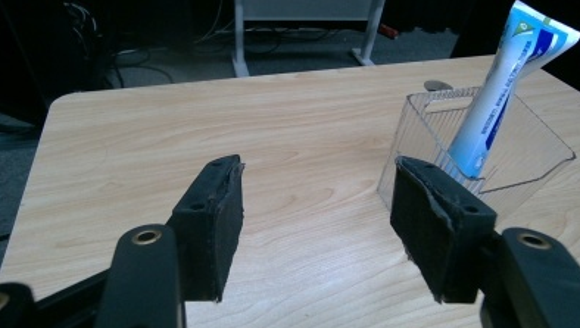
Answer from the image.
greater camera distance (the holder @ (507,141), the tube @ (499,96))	holder
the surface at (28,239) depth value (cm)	26.9
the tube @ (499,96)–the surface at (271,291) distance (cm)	24.4
